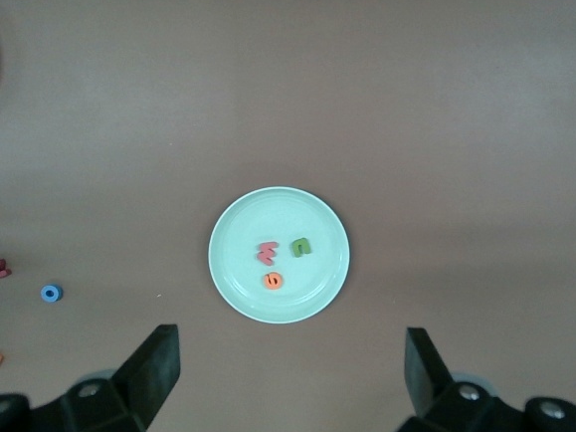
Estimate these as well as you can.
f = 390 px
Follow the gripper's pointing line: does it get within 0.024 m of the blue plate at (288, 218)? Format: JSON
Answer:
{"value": false}
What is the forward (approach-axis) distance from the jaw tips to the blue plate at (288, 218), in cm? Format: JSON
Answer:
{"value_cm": 39.1}
